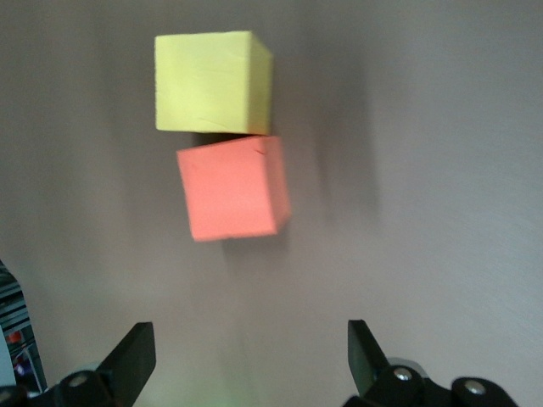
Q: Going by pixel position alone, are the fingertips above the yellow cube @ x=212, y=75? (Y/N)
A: N
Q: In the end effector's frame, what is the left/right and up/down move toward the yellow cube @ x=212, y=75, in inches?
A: Left: 1 in, then up: 5 in
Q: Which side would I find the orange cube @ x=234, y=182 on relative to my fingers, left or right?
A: Left
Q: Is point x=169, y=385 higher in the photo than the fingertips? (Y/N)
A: N
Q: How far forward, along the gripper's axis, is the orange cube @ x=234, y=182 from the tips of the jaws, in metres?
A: Roughly 0.06 m
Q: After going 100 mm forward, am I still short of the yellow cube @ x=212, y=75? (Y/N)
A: N
